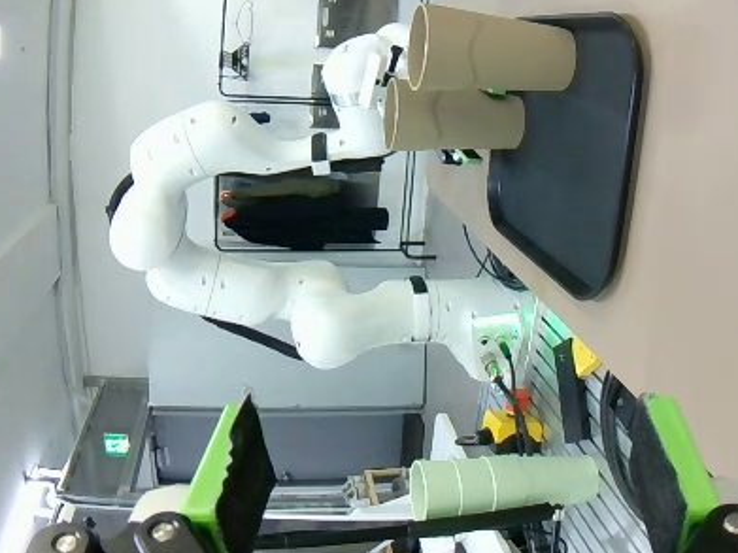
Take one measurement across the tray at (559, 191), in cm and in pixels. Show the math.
Real size ≈ 26.4 cm
Edges: (547, 273), (584, 15)
Size in pixels = √((584 - 547)² + (273 - 15)²) = 261 px
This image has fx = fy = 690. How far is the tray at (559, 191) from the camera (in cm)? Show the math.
Depth = focal length · real size / size in pixels = 690 · 26.4 / 261 = 69.8 cm
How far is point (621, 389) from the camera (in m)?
0.81
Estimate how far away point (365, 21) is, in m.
4.27
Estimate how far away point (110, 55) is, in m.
3.91
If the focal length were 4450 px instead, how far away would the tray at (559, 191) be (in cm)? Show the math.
Depth = focal length · real size / size in pixels = 4450 · 26.4 / 261 = 450.1 cm
